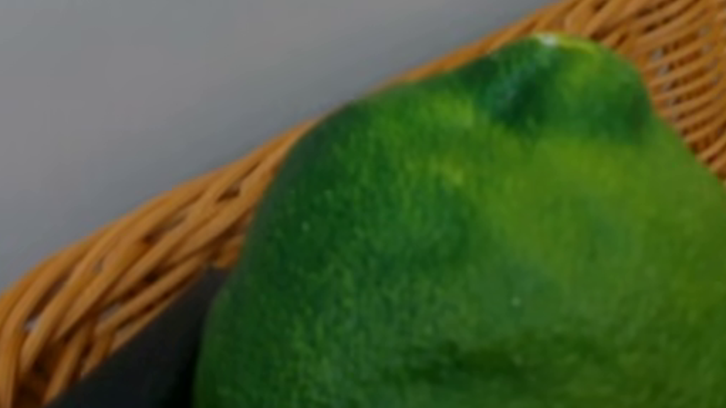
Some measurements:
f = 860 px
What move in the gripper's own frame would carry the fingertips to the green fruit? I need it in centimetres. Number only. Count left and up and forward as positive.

[+0.0, +3.0, -3.2]

